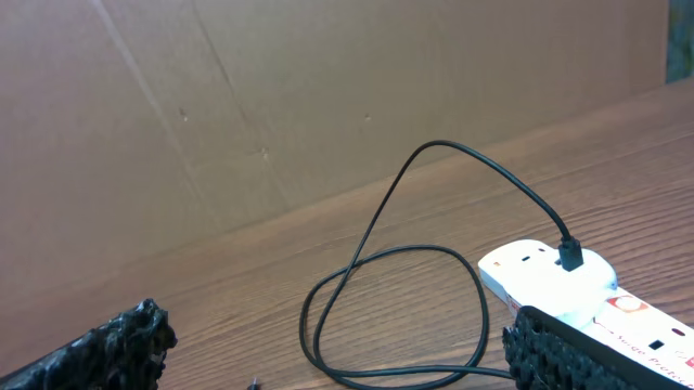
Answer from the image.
How much distance separates the camera from point (189, 143)? Use a full sentence.
The distance from the camera to point (189, 143) is 0.620 m.

Tell me the distance from the viewpoint to point (375, 25). Use a full sentence.
Along the camera's viewing axis, point (375, 25) is 0.541 m out.

How far is point (375, 25) to point (112, 138)? Use a full sentence.
Point (112, 138) lies at a distance from point (375, 25) of about 0.492 m.

Which is farther away in this picture, point (315, 83) or point (91, 212)? Use a full sentence.
Of point (315, 83) and point (91, 212), the one sitting further away is point (91, 212).

Give me the depth of point (248, 125). Use a full sentence.
The estimated depth of point (248, 125) from the camera is 0.605 m.

Point (315, 83) is how far from point (248, 125)? Use a full sentence.
The direct distance between point (248, 125) and point (315, 83) works out to 0.135 m.

What distance is there between point (185, 26) and point (91, 212)? Use a full sentence.
The vector from point (185, 26) to point (91, 212) has a length of 0.405 m.

